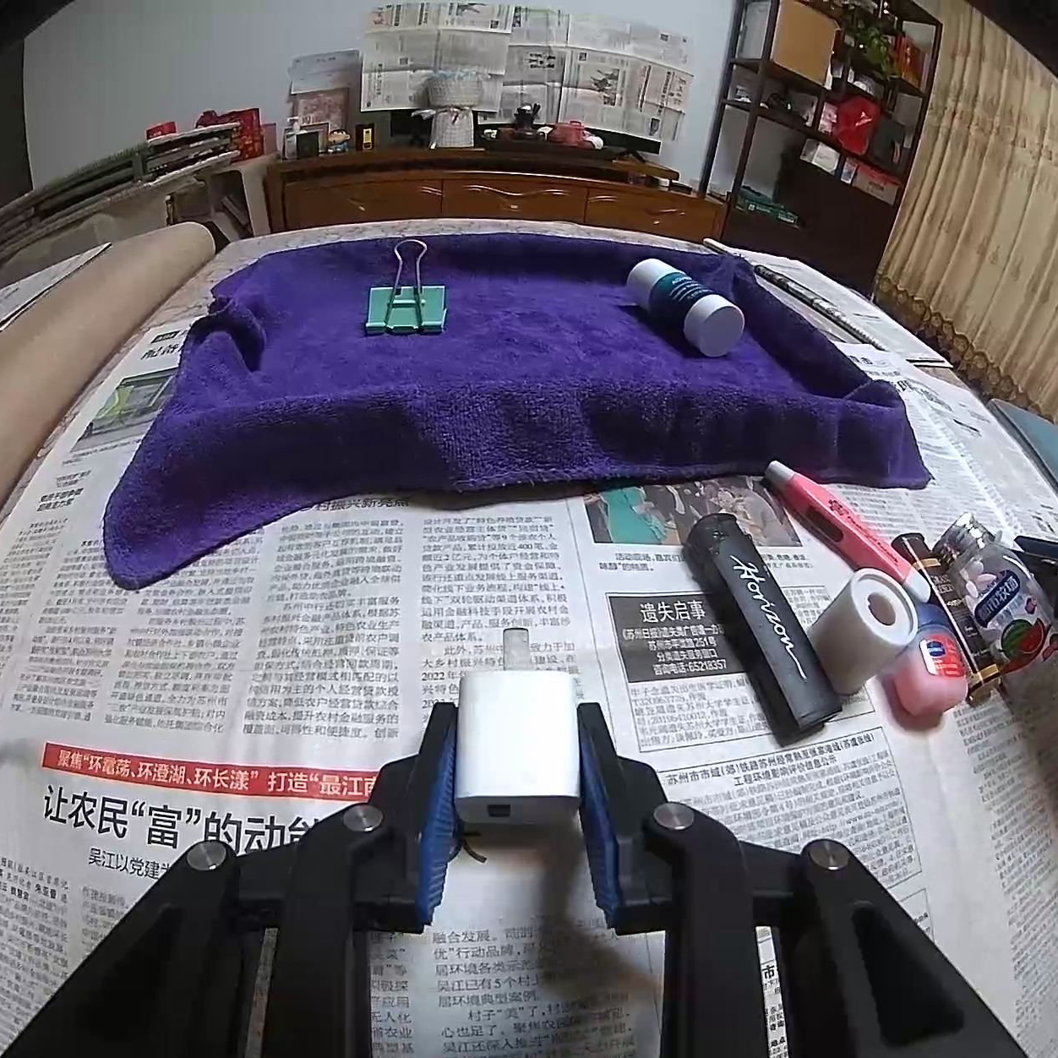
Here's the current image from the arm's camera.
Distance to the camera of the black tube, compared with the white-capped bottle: closer.
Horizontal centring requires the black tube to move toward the left.
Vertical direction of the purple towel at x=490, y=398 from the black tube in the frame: up
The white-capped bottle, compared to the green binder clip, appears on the right side in the image.
